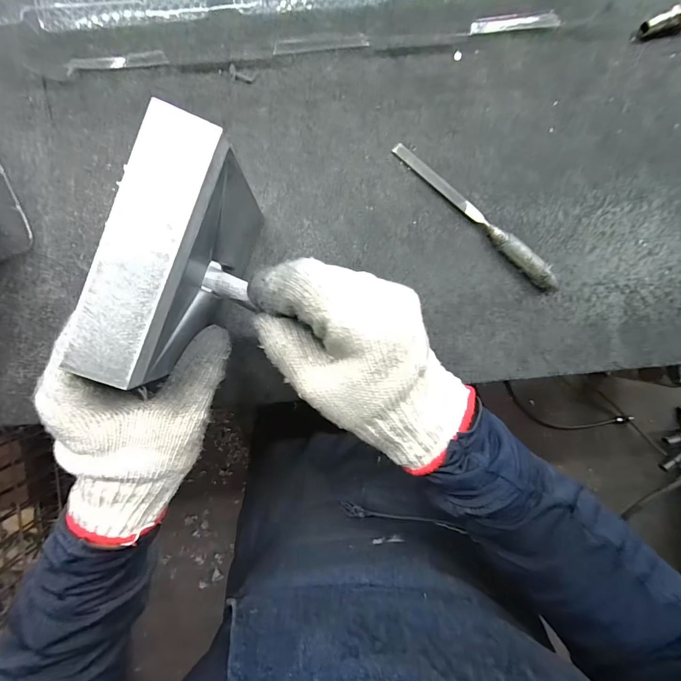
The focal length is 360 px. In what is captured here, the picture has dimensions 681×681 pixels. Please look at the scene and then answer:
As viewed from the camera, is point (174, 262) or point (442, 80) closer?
point (174, 262)

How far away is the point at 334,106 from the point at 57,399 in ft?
0.935

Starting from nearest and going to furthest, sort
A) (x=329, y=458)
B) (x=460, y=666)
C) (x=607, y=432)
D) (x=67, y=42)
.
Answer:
(x=460, y=666), (x=67, y=42), (x=329, y=458), (x=607, y=432)

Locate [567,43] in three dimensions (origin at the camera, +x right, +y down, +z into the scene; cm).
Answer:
(19.2, -25.0, 30.2)

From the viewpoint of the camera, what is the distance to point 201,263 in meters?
0.202

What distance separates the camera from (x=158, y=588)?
1047 millimetres

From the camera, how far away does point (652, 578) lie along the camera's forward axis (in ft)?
0.710

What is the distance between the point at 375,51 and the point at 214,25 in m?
0.129

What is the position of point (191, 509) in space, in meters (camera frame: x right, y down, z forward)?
(-0.430, 0.486, 1.031)

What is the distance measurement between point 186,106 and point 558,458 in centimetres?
126.9

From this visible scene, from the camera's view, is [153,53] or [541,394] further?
[541,394]

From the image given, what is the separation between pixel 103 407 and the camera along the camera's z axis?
0.195m

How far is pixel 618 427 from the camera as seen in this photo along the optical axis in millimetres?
1116

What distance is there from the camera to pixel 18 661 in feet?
0.687

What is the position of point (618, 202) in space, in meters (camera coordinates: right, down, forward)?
(0.244, -0.120, 0.313)

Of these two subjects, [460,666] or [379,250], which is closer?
[460,666]

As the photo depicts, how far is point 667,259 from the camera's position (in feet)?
1.042

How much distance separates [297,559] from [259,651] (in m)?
0.093

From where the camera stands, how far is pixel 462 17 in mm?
294

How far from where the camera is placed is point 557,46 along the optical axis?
30.1 cm

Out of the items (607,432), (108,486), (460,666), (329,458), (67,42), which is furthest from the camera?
(607,432)

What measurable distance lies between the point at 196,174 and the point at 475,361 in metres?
0.253

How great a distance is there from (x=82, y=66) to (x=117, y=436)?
293mm
